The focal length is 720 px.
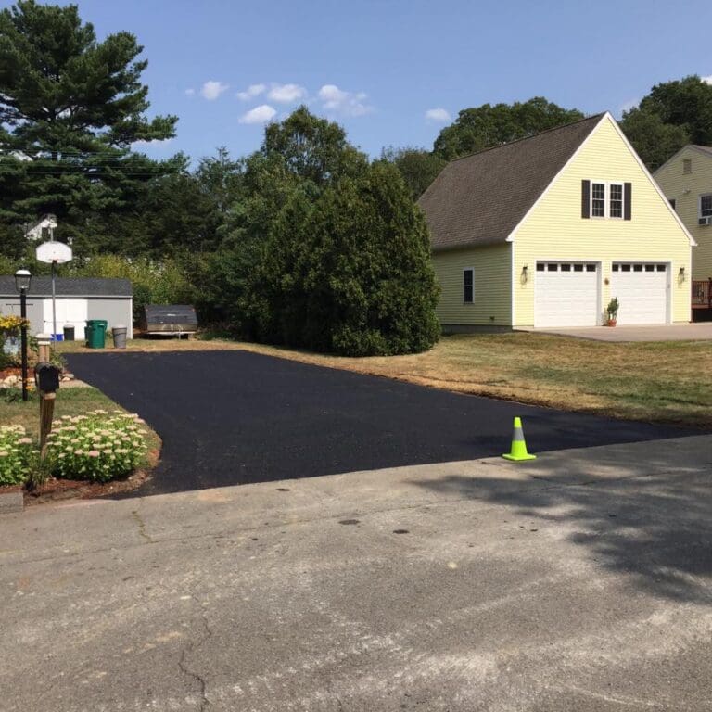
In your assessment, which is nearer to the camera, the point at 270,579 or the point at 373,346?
the point at 270,579

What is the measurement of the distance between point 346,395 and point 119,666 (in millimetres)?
9948

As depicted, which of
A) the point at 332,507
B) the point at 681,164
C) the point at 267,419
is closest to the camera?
the point at 332,507

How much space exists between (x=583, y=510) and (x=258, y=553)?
8.96 feet

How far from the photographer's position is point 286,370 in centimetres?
1792

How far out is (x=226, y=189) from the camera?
181 feet

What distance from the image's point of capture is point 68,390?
42.4 ft

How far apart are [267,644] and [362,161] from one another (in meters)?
42.2

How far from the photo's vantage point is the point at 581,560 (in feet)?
15.5

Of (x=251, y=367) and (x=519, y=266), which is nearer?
(x=251, y=367)

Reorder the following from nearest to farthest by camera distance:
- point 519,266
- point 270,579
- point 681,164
point 270,579, point 519,266, point 681,164

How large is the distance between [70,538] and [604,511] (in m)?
4.21

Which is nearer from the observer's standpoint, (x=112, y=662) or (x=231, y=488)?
(x=112, y=662)

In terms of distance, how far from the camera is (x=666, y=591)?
4.20m

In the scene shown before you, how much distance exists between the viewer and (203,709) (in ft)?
9.79

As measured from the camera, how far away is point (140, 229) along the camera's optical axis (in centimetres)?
4703

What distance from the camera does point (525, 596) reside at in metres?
4.12

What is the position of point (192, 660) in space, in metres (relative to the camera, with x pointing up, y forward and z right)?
(-1.45, 3.40, -0.78)

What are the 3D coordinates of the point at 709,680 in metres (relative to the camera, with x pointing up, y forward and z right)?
(-1.44, 3.19, 1.57)

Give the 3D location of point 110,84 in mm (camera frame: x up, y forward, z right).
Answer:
(16076, 42531, -14537)

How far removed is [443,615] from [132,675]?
5.33ft

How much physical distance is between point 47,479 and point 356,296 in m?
15.0

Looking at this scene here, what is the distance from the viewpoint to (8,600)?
4.20m
